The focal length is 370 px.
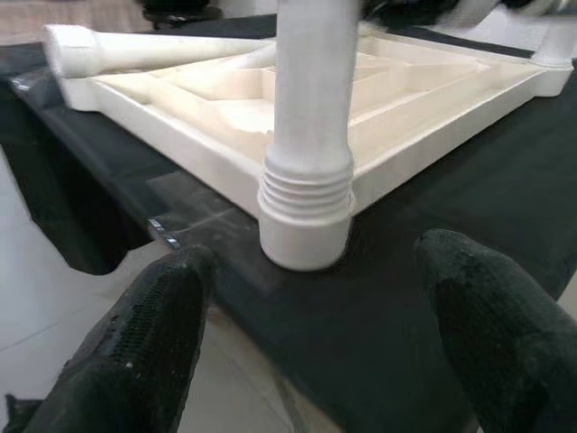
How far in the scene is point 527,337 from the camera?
60 millimetres

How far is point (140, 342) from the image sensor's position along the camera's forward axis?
0.06 m

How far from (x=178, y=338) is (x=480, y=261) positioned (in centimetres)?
6.4

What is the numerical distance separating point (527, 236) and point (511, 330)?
248mm

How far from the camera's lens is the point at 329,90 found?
0.535 ft

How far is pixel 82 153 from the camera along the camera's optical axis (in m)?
0.35

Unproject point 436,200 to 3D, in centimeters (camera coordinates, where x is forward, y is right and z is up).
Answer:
(29.5, 11.9, 1.4)

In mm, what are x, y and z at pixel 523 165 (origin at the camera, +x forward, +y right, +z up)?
(353, 228, 51)

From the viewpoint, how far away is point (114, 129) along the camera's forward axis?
1.257 ft

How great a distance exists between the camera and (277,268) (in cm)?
23.1

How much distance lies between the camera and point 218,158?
277 mm

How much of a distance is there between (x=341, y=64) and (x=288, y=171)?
0.192ft

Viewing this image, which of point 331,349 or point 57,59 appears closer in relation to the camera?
point 331,349

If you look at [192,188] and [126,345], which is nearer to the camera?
[126,345]

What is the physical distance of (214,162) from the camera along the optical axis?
0.28 m

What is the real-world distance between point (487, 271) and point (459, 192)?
25.8 centimetres

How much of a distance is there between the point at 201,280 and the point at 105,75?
39.0 centimetres

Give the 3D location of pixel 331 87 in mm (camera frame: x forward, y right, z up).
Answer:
(162, 18, 58)

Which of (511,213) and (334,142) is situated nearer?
(334,142)

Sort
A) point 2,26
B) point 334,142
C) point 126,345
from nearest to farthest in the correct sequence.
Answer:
point 126,345 → point 334,142 → point 2,26

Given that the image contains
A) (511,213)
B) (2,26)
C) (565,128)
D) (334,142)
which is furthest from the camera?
(2,26)

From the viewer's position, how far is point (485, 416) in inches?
2.76

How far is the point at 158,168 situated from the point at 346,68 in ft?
0.72
